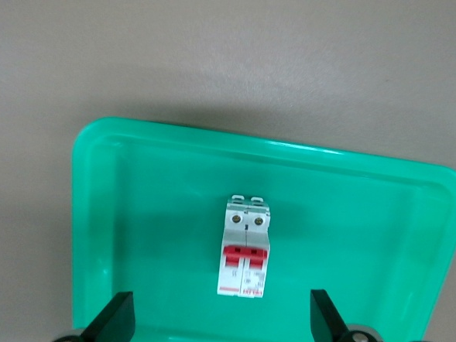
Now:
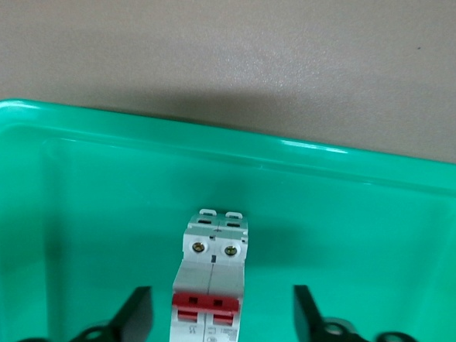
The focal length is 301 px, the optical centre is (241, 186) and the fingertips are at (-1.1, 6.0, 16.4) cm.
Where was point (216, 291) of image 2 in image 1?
[252, 245]
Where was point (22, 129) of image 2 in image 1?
[108, 138]
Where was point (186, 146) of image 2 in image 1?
[226, 149]
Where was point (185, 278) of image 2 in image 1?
[229, 238]
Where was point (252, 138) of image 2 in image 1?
[271, 143]
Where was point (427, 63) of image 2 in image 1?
[394, 91]
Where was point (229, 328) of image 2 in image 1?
[259, 272]
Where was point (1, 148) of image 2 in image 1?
[93, 151]
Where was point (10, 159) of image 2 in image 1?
[97, 159]
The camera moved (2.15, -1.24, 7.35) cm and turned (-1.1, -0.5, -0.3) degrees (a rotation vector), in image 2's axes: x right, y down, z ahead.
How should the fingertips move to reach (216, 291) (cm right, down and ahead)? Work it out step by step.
Same point in image 1: (252, 245)
Lens distortion: small
Without the rotation = (252, 245) rotated by (1.1, 0.5, 0.3) degrees = (254, 239)
Disparity in y = 239 - 291 = -52 px
Pixels from centre = 239 - 186 = 53 px
Depth = (focal length * move down - pixels from centre * move ahead) / disparity = (301 * (-1.24) - 53 * 7.35) / (-52) = (-373.24 - 389.55) / (-52) = -762.79 / (-52) = 14.7 cm
Right of the camera = (x - centre x) * depth / focal length = (216 - 241) * 14.7 / 301 = -1.2 cm
Down from the camera = (y - centre y) * depth / focal length = (291 - 186) * 14.7 / 301 = 5.1 cm
From the fingertips = (right, down, depth) - fingertips = (-1.2, 5.1, 14.7) - (-1.1, 6.0, 16.4) = (-0.1, -0.9, -1.7) cm
If I closed now, would that point be between the fingertips? maybe
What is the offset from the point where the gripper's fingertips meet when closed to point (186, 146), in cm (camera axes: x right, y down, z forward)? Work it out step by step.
Same point in image 1: (226, 149)
Lens distortion: small
Without the rotation = (226, 149) rotated by (1.1, 0.5, 0.3) degrees = (229, 143)
Disparity in x = 229 - 186 = 43 px
Pixels from centre = 229 - 241 = -12 px
Depth = (focal length * move right - pixels from centre * move ahead) / disparity = (301 * 2.15 - (-12) * 7.35) / 43 = (647.15 - (-88.2)) / 43 = 735.35 / 43 = 17.1 cm
Right of the camera = (x - centre x) * depth / focal length = (186 - 241) * 17.1 / 301 = -3.1 cm
Down from the camera = (y - centre y) * depth / focal length = (146 - 186) * 17.1 / 301 = -2.3 cm
From the fingertips = (right, down, depth) - fingertips = (-3.1, -2.3, 17.1) - (-1.1, 6.0, 16.4) = (-2.0, -8.3, 0.7) cm
If I closed now, would that point be between the fingertips? no
